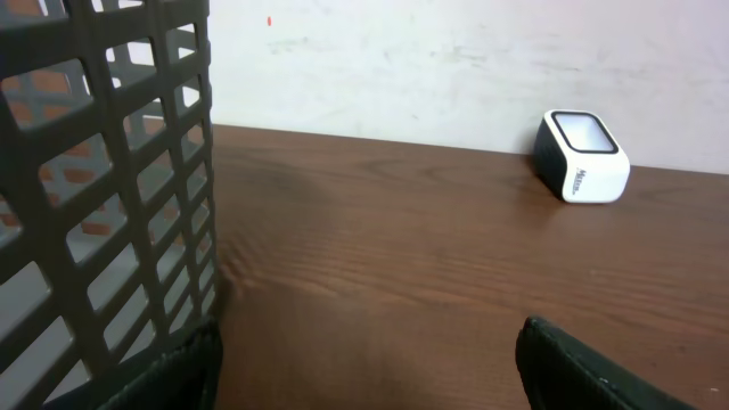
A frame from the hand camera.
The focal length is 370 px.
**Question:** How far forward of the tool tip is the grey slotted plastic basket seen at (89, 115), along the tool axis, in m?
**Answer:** 0.037

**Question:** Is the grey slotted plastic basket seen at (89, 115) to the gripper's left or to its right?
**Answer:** left

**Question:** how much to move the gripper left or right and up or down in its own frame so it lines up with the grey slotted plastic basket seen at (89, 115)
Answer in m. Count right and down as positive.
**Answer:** -0.081, -0.049

